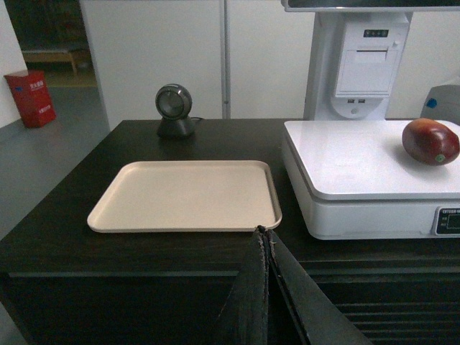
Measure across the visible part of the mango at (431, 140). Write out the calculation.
True span ≈ 6.7 cm
Edges: (422, 163), (440, 122)
Apparent span = √((440 − 422)² + (163 − 122)²) = 45 px
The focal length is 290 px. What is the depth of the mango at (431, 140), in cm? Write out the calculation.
Depth = focal length × true span / apparent span = 290 × 6.7 / 45 = 43.2 cm
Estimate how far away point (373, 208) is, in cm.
37.0
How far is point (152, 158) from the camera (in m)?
0.659
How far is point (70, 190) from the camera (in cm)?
54.0
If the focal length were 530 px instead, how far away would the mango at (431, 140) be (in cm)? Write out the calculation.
Depth = focal length × true span / apparent span = 530 × 6.7 / 45 = 78.9 cm
